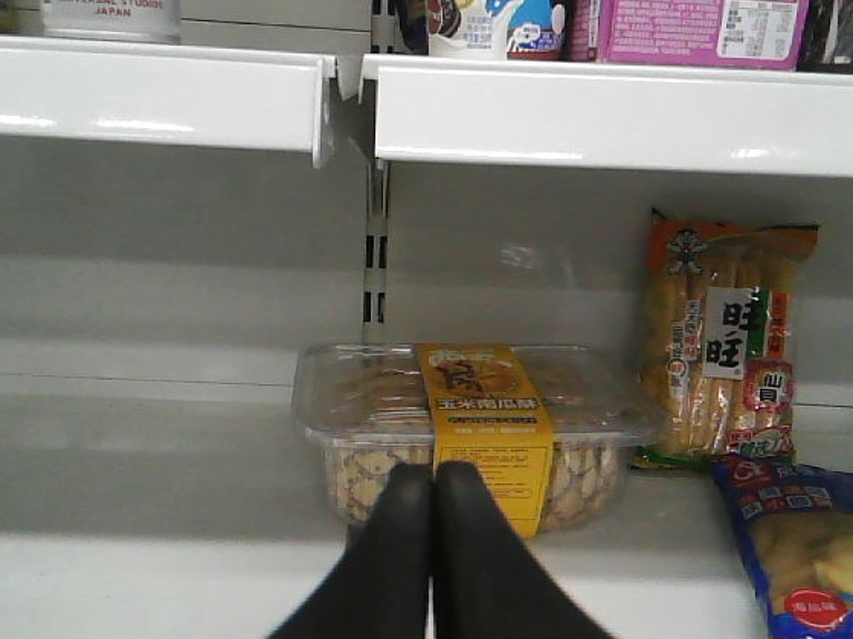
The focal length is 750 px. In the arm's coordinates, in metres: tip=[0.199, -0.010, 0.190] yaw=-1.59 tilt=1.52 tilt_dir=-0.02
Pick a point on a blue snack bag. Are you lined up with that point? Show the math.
Blue snack bag: at (832, 555)
Spot straight below the gripper: below the picture
Offset right in the picture ≈ 0.244 m
Offset up in the picture ≈ 0.247 m
Picture right, in the arm's axes = (cos(yaw), sin(yaw)) = (cos(-1.59), sin(-1.59)) = (-0.019, -1.000)
Picture up, in the arm's axes = (-sin(yaw), cos(yaw)) = (1.000, -0.019)
Move = offset right × picture right + offset up × picture up = 0.244 × (-0.019, -1.000) + 0.247 × (1.000, -0.019) = (0.242, -0.249) m
New position = tip + move = (0.199, -0.010) + (0.242, -0.249) = (0.441, -0.259) m
Length of the move = √(0.242² + (-0.249)²) = 0.347 m
Lined up (within 0.02 m)? 0.347 ≥ 0.02, so no
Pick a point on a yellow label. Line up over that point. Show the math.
Yellow label: at (492, 423)
Spot straight below the gripper: below the picture
Offset right in the picture ≈ 0.048 m
Offset up in the picture ≈ 0.294 m
Picture right, in the arm's axes = (cos(yaw), sin(yaw)) = (cos(-1.59), sin(-1.59)) = (-0.019, -1.000)
Picture up, in the arm's axes = (-sin(yaw), cos(yaw)) = (1.000, -0.019)
Move = offset right × picture right + offset up × picture up = 0.048 × (-0.019, -1.000) + 0.294 × (1.000, -0.019) = (0.293, -0.054) m
New position = tip + move = (0.199, -0.010) + (0.293, -0.054) = (0.492, -0.064) m
Length of the move = √(0.293² + (-0.054)²) = 0.298 m
Lined up already (within 0.02 m)? 0.298 ≥ 0.02, so no
